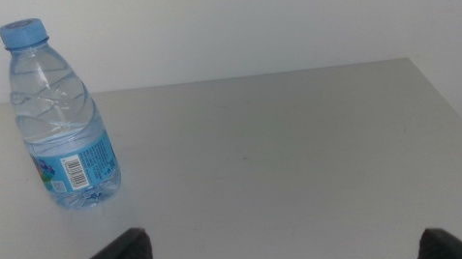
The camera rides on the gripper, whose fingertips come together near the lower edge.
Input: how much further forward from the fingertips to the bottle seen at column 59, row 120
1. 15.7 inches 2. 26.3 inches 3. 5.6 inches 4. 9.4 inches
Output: 4
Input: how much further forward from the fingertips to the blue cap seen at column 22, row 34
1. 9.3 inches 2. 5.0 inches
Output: 1
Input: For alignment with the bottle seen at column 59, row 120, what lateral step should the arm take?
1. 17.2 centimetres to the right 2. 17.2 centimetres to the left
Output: 2
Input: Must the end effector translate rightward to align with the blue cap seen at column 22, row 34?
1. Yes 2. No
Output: 2
